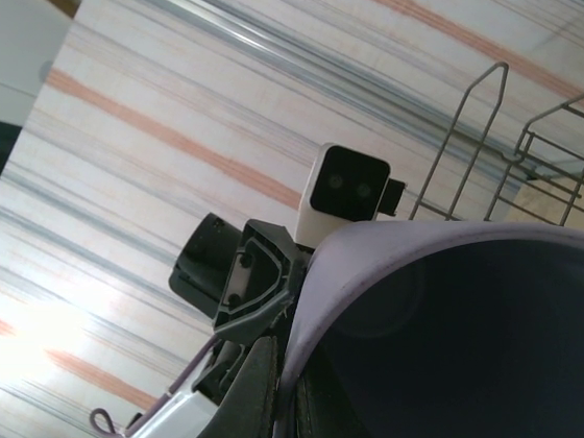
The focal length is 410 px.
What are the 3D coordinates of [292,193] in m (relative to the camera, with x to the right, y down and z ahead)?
(0.001, -0.051, 0.828)

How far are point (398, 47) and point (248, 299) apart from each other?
1.723 feet

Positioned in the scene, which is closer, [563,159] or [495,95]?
[495,95]

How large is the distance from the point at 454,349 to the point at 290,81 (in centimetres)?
73.0

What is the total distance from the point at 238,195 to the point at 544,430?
739mm

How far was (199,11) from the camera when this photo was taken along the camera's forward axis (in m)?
0.778

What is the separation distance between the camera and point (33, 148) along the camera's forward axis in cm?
81.9

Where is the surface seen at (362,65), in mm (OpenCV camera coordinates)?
(125, -274, 734)

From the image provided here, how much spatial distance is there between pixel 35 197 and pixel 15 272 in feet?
0.536

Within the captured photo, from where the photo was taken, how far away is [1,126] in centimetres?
233.0

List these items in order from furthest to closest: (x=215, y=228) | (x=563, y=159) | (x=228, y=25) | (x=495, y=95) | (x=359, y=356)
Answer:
(x=228, y=25)
(x=563, y=159)
(x=495, y=95)
(x=215, y=228)
(x=359, y=356)

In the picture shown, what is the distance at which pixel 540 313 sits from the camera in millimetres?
127

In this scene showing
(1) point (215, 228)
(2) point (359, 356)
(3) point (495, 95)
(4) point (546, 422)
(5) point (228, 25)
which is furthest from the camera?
(5) point (228, 25)

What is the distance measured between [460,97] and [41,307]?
0.898m

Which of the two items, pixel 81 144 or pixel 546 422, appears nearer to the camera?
pixel 546 422

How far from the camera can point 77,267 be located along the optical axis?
2.736ft

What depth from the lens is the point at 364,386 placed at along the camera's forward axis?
15.9cm

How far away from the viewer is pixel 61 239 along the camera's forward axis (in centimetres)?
83.0

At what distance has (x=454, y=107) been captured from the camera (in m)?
0.724

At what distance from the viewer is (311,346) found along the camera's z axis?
7.6 centimetres

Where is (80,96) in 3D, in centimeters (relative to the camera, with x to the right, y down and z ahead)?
(-42.6, -24.7, 81.4)

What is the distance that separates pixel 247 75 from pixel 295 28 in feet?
0.468

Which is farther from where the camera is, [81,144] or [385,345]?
[81,144]
